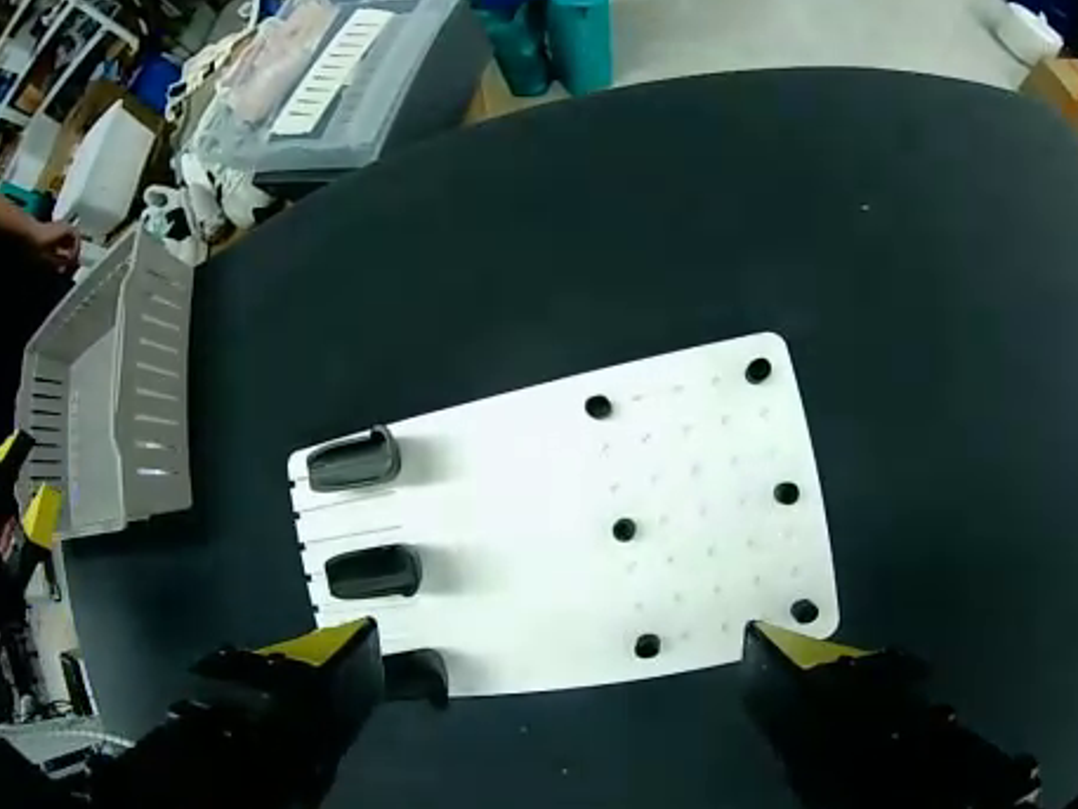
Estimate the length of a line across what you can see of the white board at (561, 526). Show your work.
True size: about 15.6 cm
Endpoints: (531, 390), (597, 682)
Size in the image = sqrt((597 - 531)^2 + (682 - 390)^2) = 299 px
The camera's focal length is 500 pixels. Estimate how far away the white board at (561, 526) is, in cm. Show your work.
Distance = focal length * true size / size in the image = 500 * 15.6 / 299 = 26.1 cm
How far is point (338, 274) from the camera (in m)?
0.296
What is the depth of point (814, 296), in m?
0.233
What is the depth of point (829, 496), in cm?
22.5
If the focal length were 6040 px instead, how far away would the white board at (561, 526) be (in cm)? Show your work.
Distance = focal length * true size / size in the image = 6040 * 15.6 / 299 = 315.1 cm
